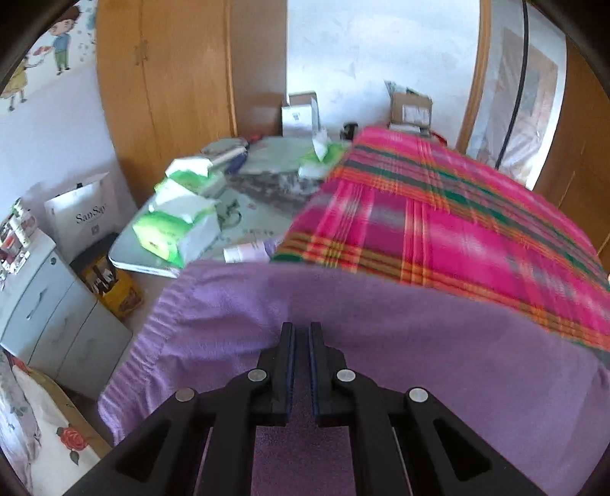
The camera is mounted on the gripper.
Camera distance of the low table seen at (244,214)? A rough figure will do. 42cm.
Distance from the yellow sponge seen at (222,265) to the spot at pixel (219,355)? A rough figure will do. Not in the image.
